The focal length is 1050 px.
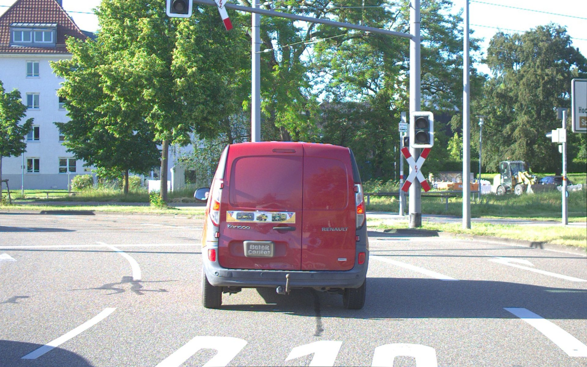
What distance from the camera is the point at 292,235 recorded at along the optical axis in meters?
10.3

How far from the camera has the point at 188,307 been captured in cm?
1131

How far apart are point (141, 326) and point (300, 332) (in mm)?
1500

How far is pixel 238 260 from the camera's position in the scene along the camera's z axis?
10.1 meters

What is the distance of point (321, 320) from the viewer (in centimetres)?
1054

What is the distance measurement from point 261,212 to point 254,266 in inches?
20.7

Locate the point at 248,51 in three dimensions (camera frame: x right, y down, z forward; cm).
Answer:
(-168, -498, 4091)

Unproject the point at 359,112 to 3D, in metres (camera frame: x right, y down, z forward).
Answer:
(3.56, -3.52, 55.13)

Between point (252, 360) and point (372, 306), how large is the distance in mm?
2580

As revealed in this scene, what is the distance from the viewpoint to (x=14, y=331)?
368 inches

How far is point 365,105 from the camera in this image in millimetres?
55827

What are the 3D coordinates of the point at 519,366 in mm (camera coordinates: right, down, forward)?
(1784, 1450, 8203)

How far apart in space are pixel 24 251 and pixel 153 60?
68.2 feet

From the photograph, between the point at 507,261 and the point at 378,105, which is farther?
the point at 378,105

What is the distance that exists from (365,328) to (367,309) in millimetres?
695

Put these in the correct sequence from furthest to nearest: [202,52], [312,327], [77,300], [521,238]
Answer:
1. [202,52]
2. [521,238]
3. [77,300]
4. [312,327]

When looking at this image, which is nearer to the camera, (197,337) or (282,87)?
(197,337)

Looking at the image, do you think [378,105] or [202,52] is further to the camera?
[378,105]

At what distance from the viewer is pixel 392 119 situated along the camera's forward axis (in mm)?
57701

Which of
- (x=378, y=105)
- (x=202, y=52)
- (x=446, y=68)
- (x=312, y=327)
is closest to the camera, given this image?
(x=312, y=327)

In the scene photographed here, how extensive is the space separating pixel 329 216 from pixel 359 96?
45.3 metres

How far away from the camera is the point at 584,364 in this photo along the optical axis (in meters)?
8.27

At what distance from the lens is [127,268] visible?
1567 centimetres
